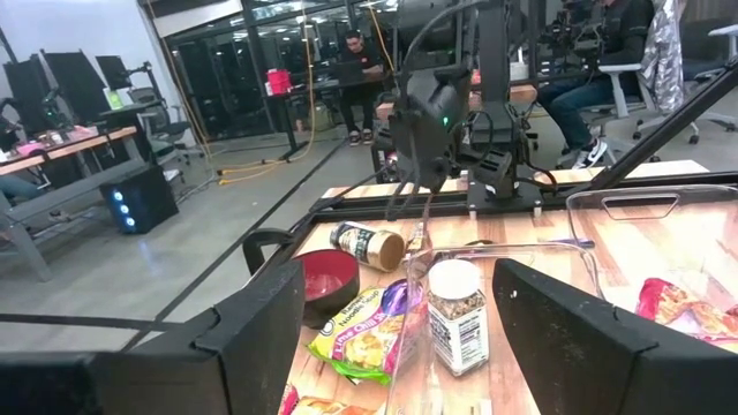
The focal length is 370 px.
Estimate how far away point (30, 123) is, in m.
3.300
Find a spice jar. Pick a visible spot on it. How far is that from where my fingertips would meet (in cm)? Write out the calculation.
Where the fingertips would meet: at (405, 276), depth: about 11.0 cm
Spice jar: at (459, 316), depth: about 33.5 cm
Forward = object depth - fingertip depth = 33.5 - 11.0 = 22.5 cm
Right of the fingertips: about 6.9 cm
Down from the fingertips: about 7.6 cm
Total distance = sqrt(forward^2 + right^2 + down^2) = sqrt(22.5^2 + 6.9^2 + 7.6^2) = 24.7 cm
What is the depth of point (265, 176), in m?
4.307
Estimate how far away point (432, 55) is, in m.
0.381
